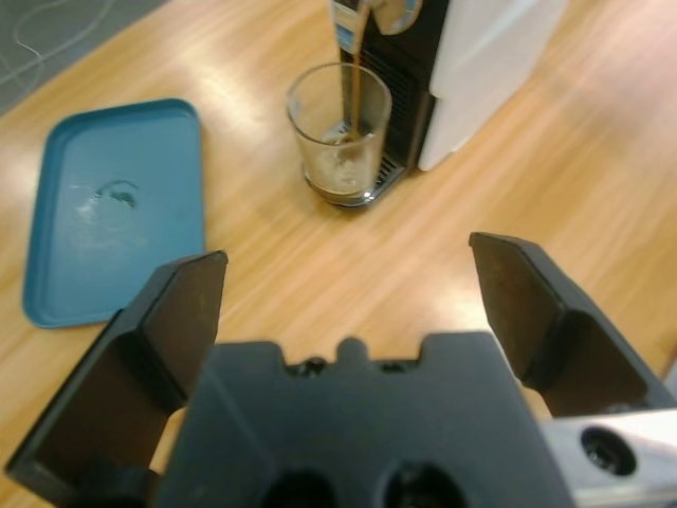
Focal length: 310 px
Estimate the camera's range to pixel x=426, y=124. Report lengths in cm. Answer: It's 25.7 centimeters away.
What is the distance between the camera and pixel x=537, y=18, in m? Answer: Close to 0.239 meters.
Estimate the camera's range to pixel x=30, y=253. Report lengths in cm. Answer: It's about 29.5 centimeters away.
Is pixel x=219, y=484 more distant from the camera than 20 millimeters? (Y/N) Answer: Y.
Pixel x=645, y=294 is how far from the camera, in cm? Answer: Roughly 28.3 centimeters.
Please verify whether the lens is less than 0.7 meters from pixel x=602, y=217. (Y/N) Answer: Y.
